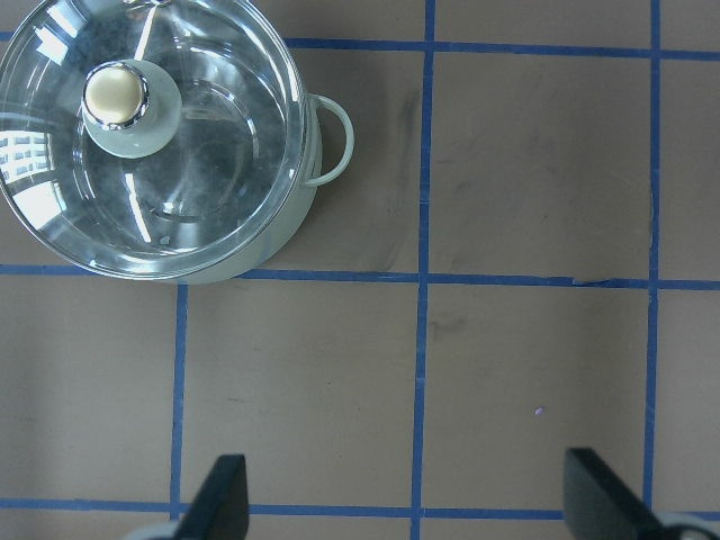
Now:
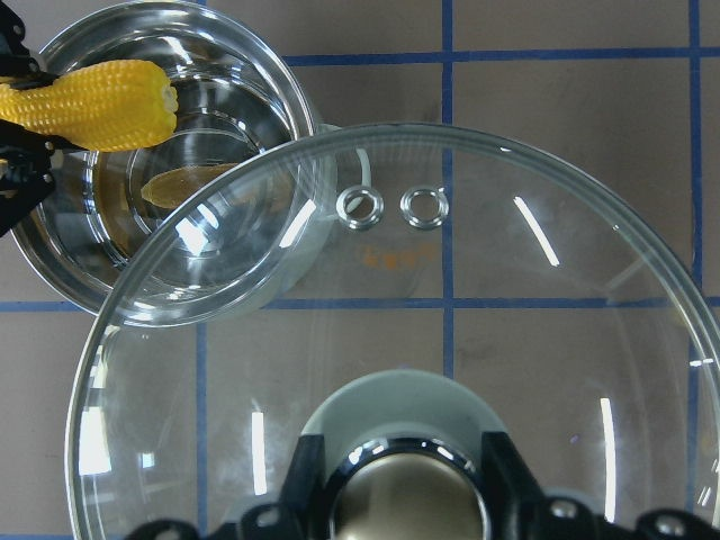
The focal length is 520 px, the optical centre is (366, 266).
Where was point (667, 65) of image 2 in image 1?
[631, 65]
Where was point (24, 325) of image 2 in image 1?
[4, 288]
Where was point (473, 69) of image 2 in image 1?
[452, 59]
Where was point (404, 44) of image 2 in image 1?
[389, 32]
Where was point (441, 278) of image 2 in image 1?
[417, 253]
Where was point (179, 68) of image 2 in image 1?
[175, 38]
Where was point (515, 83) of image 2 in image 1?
[492, 74]
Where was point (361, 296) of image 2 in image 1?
[341, 268]
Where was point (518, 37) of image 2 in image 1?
[495, 32]
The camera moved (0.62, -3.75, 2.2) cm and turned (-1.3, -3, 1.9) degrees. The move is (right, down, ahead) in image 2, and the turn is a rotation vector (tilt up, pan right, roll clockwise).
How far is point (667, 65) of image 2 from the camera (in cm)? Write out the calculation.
Same point in image 1: (631, 65)
Lens distortion: small
With the camera's turn undone = (631, 65) rotated by (1.3, 3, -1.9) degrees = (662, 36)
Parallax in y = 36 − 65 = -29 px
Pixels from centre = 36 − 266 = -230 px
Depth = (focal length × move down − pixels from centre × move ahead) / parallax = (520 × (-3.75) − (-230) × 2.2) / (-29) = (-1950 − (-506)) / (-29) = -1444 / (-29) = 49.8 cm
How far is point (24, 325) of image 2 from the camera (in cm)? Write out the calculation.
Same point in image 1: (4, 288)
Lens distortion: small
With the camera's turn undone = (4, 288) rotated by (1.3, 3, -1.9) degrees = (44, 287)
Parallax in y = 287 − 325 = -38 px
Pixels from centre = 287 − 266 = 21 px
Depth = (focal length × move down − pixels from centre × move ahead) / parallax = (520 × (-3.75) − 21 × 2.2) / (-38) = (-1950 − 46.2) / (-38) = -1996.2 / (-38) = 52.5 cm
